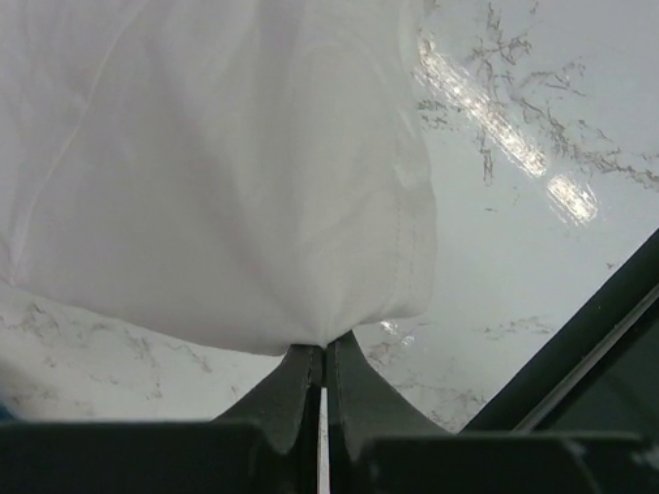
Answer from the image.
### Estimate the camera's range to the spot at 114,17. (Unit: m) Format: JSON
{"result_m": 0.219}

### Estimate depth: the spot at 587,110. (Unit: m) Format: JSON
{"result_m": 0.263}

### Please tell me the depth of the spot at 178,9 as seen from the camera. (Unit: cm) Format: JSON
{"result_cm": 20.5}

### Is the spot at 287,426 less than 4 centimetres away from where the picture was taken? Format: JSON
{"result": false}

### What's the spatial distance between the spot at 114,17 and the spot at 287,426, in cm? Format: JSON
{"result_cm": 20.9}

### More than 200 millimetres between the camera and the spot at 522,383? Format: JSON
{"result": true}

